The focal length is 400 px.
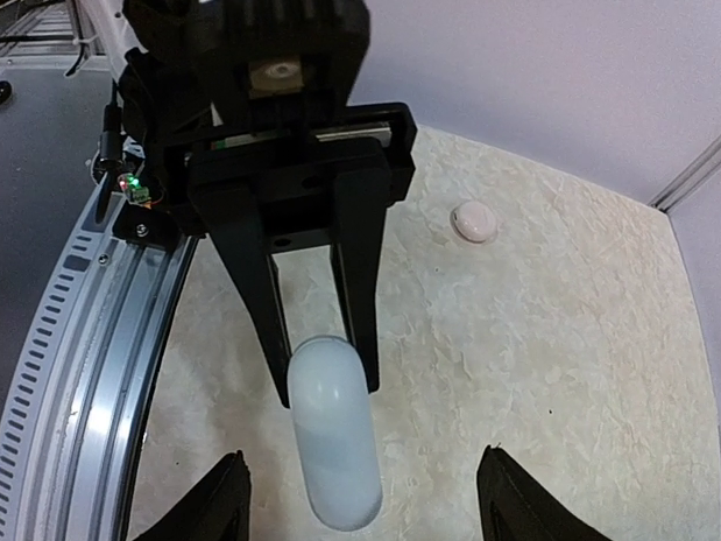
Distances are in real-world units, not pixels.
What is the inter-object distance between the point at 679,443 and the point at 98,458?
0.622 meters

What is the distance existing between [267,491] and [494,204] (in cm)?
39.0

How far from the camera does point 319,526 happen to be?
10.24 inches

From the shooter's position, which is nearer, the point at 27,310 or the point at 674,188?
the point at 27,310

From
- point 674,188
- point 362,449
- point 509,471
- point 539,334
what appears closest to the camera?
point 509,471

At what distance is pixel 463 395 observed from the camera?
336 millimetres

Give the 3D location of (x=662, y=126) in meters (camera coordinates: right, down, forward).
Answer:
(0.476, -0.226, 0.473)

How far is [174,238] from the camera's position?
0.338 metres

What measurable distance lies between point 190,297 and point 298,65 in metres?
0.289

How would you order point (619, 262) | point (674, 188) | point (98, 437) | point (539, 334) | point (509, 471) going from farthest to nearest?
1. point (674, 188)
2. point (619, 262)
3. point (539, 334)
4. point (98, 437)
5. point (509, 471)

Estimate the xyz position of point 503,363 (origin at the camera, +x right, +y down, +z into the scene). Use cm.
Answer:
(13.8, 8.9, 35.9)

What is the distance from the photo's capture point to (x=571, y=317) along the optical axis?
0.404 meters

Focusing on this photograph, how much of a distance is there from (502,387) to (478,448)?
64 millimetres

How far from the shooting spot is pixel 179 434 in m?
0.270

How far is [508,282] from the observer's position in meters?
0.407

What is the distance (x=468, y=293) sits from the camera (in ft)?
1.276

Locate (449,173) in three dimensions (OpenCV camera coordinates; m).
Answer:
(0.107, -0.118, 0.465)

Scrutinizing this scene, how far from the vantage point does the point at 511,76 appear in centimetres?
46.3

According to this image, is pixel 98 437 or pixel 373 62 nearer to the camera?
pixel 98 437

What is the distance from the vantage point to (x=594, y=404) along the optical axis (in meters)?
0.359

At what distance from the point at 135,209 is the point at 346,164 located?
0.968 feet

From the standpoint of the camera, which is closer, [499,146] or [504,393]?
[504,393]

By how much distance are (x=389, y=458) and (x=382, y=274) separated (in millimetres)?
169
